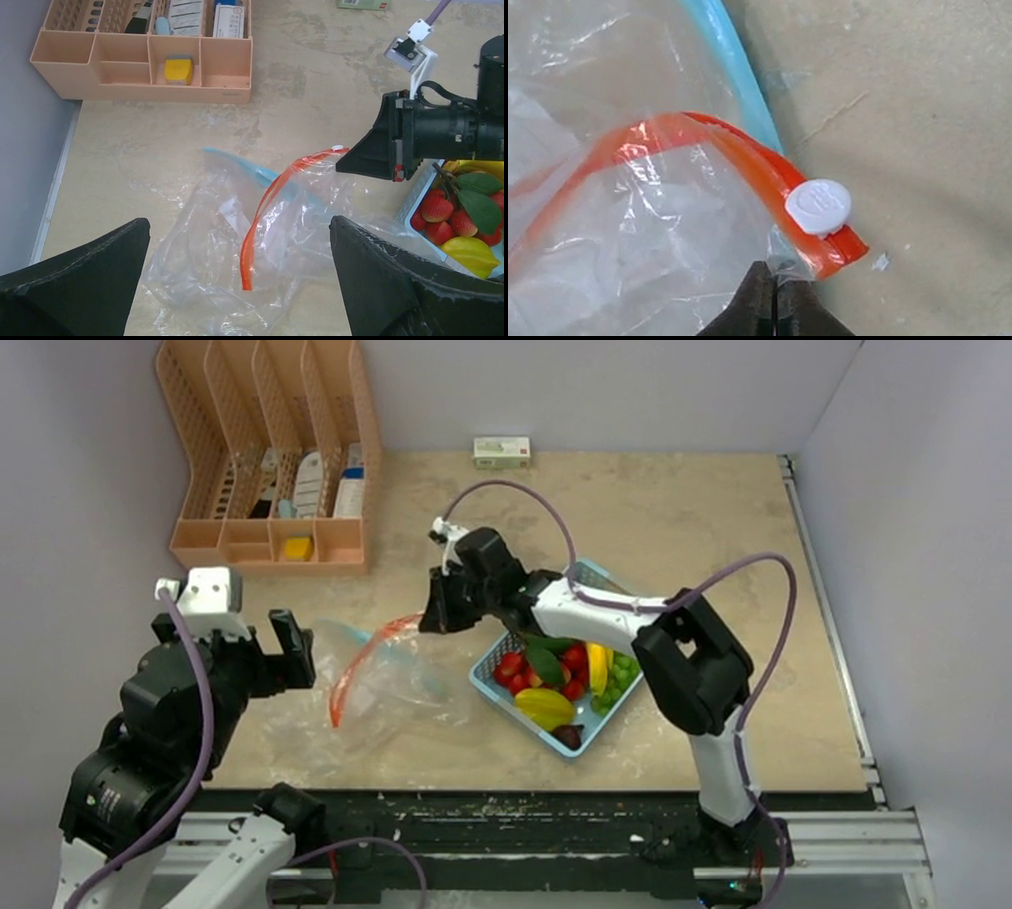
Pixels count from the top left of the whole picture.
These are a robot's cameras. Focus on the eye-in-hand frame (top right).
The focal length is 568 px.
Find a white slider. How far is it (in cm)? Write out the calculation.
Location: (819, 205)
Edges: (799, 224), (844, 186)
Apparent size = sqrt((844 - 799)^2 + (224 - 186)^2) = 59 px
True size ≈ 1.4 cm
Depth = focal length * true size / apparent size = 568 * 1.4 / 59 = 13.5 cm
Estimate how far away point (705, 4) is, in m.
0.22
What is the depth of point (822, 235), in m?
0.13
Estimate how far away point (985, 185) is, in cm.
19.2
